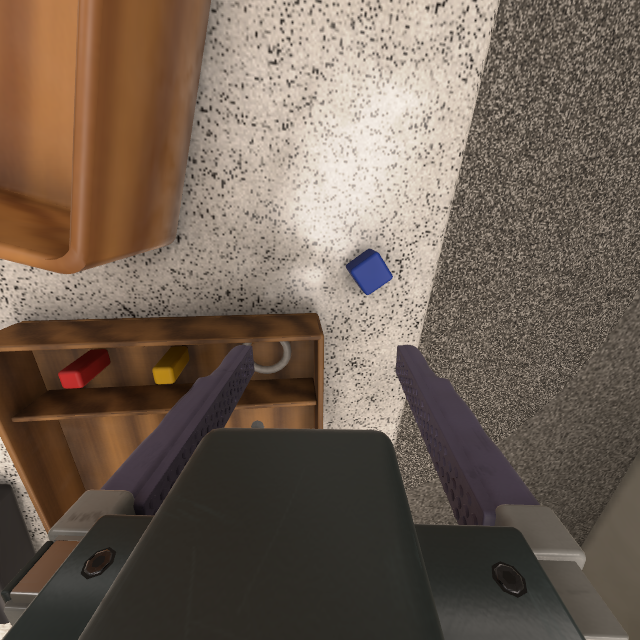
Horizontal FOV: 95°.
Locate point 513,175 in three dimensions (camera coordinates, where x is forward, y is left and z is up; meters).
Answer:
(1.069, -0.707, 0.528)

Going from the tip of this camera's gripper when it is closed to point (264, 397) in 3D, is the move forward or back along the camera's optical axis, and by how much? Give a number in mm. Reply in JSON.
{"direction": "forward", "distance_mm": 97}

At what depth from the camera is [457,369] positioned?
53.12 inches

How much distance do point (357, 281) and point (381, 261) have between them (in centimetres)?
2.5

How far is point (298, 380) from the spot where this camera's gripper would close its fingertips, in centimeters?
13.2

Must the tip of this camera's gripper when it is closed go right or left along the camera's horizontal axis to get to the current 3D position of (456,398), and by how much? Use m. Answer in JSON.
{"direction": "right", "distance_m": 0.049}

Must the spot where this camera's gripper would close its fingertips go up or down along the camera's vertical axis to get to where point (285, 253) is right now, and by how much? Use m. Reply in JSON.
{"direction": "up", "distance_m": 0.080}

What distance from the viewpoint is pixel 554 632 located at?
4.0cm

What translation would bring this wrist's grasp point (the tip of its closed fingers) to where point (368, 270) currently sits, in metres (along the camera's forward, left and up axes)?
(0.074, -0.038, 0.063)

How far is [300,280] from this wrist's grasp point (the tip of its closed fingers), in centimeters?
11.8

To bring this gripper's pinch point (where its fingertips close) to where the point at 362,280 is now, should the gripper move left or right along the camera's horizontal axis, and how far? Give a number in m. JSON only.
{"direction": "right", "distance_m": 0.033}

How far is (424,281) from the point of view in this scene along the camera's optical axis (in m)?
0.279

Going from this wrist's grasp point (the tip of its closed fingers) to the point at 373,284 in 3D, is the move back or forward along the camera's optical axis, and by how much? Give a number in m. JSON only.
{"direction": "forward", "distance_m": 0.079}

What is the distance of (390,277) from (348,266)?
37 millimetres

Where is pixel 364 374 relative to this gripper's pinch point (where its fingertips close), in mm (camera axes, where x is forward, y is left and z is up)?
(143, -45, -36)

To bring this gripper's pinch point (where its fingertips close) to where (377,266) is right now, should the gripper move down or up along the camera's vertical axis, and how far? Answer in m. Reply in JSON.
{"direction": "up", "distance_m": 0.066}

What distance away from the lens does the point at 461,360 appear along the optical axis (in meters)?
1.334

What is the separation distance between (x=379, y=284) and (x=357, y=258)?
31 mm

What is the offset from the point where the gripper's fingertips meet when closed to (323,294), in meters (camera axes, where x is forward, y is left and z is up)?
(0.107, -0.001, 0.046)

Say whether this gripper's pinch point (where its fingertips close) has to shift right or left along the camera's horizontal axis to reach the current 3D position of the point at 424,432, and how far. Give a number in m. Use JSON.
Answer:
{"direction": "right", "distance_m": 0.038}
